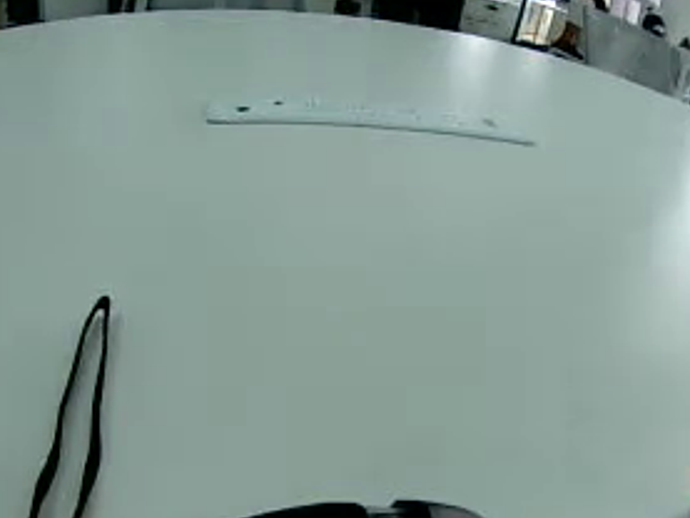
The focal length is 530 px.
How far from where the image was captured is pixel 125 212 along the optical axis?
10.67 inches

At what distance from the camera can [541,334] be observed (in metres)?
0.238

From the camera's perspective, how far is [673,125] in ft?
2.660

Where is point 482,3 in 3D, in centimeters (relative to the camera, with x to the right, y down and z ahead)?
(86.8, -170.0, 307.2)

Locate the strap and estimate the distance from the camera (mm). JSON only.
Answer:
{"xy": [56, 456], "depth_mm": 143}

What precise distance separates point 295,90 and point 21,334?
0.355 meters

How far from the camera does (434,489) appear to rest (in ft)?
0.530

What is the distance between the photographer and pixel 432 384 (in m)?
0.201

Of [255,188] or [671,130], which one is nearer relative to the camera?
[255,188]

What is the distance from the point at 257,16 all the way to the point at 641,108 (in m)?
0.694

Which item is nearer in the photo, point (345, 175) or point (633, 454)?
point (633, 454)

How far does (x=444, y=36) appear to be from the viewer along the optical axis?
0.920 metres

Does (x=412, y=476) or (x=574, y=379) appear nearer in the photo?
(x=412, y=476)

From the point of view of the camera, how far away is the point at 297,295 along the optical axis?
234 mm

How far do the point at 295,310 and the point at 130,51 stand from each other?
0.509 metres

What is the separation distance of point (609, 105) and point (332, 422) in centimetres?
78.2

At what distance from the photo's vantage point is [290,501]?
0.150 meters

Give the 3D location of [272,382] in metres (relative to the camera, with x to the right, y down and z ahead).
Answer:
(-0.027, 0.045, 0.190)
